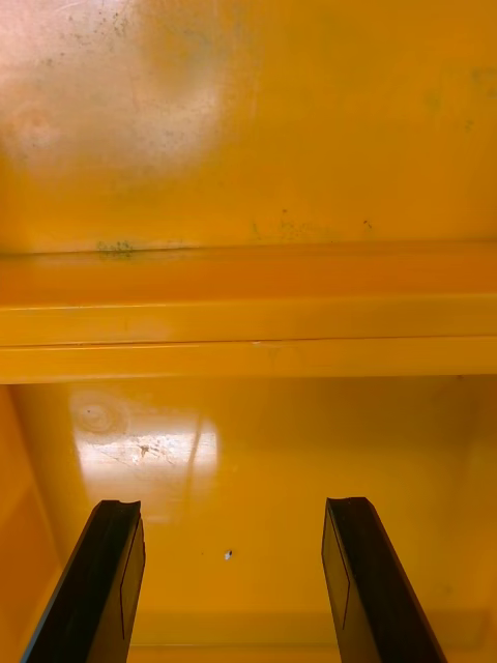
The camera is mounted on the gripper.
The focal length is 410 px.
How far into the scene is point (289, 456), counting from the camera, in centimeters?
23.8 cm, roughly.
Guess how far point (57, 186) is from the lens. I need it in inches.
Its depth is about 7.4 in.
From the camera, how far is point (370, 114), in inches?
Looks like 6.8 in.
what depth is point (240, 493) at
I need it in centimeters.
About 25.0 cm.
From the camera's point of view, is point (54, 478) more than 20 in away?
no
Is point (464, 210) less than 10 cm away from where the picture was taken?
no
